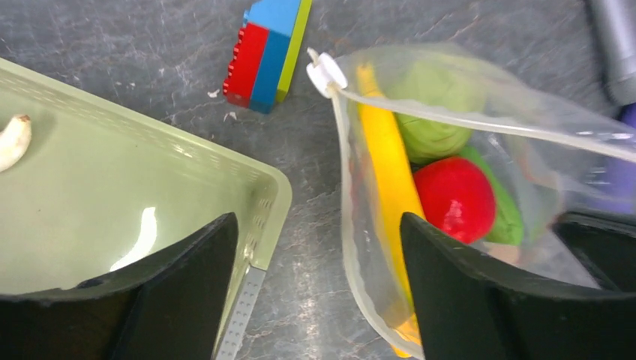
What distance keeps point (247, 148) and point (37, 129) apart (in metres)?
0.160

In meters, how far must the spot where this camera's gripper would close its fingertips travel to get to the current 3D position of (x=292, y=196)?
0.157

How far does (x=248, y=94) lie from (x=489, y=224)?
22.0cm

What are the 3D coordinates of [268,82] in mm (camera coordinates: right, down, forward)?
(-46, -83, 272)

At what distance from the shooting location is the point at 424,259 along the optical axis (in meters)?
0.115

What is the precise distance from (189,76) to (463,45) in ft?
0.982

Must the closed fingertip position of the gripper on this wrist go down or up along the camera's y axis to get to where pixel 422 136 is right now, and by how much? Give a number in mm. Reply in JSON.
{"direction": "up", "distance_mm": 53}

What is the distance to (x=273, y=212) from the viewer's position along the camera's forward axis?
0.703ft

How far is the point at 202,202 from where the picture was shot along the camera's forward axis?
0.913 feet

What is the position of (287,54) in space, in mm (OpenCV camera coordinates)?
(-31, -109, 278)

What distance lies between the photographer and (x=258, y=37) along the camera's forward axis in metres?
0.272

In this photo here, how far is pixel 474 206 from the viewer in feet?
0.806

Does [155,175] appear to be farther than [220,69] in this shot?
No

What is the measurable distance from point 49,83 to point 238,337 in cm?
18.6

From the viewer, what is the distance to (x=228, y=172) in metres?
0.276

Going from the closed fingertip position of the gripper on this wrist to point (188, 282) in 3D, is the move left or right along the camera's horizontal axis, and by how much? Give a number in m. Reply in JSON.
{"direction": "left", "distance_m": 0.037}

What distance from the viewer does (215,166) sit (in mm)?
268

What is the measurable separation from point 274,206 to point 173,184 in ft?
0.366

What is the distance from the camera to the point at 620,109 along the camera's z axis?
0.437 metres

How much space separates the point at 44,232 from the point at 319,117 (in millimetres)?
243

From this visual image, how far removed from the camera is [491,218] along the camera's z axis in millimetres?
256

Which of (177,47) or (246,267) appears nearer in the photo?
(246,267)

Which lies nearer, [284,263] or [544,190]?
[284,263]

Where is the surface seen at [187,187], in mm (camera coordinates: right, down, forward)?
(-116, 6, 275)

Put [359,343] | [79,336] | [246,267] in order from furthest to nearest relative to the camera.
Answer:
1. [359,343]
2. [246,267]
3. [79,336]

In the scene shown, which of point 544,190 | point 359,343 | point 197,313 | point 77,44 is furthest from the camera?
point 544,190

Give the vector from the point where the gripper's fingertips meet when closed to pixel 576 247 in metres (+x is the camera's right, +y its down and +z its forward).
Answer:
(0.122, 0.013, 0.003)
